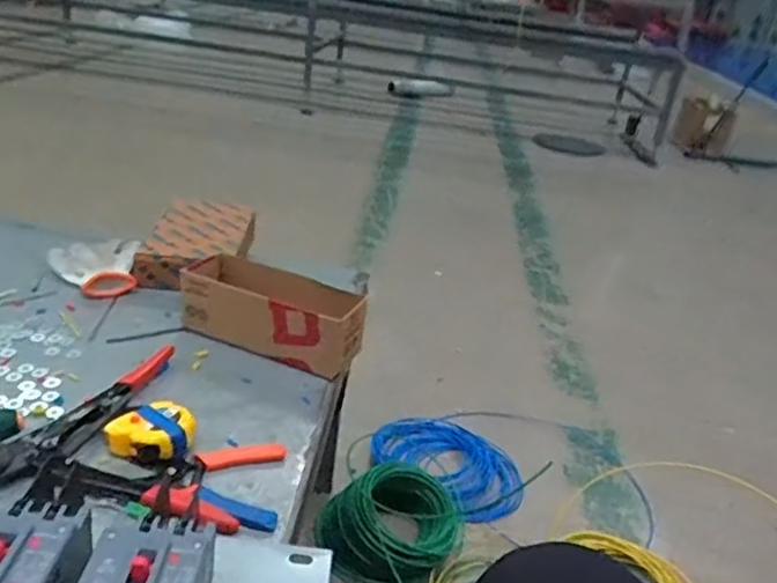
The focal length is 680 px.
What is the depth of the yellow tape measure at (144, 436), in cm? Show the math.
Opposite edges: (106, 445), (197, 422)
Physical size ≈ 9.3 cm
Apparent size = √((197 - 106)² + (445 - 422)²) = 94 px
Depth = focal length × physical size / apparent size = 680 × 9.3 / 94 = 67.3 cm
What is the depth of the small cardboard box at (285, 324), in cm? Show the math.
Opposite edges: (180, 285), (362, 340)
Physical size ≈ 24.1 cm
Apparent size = √((362 - 180)² + (340 - 285)²) = 190 px
Depth = focal length × physical size / apparent size = 680 × 24.1 / 190 = 86.3 cm
